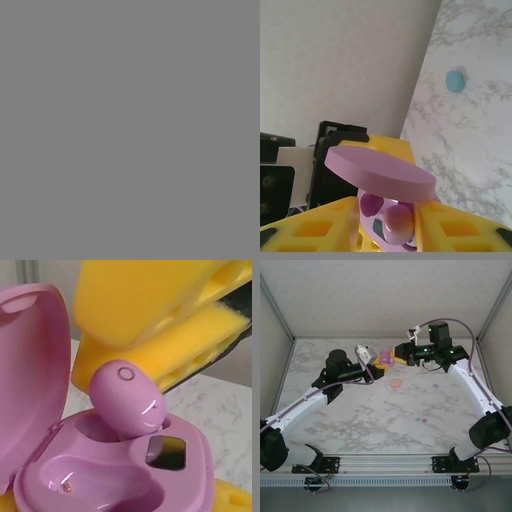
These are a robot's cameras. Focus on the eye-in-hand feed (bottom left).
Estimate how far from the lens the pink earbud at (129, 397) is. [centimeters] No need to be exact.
9
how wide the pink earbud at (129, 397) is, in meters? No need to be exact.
0.02
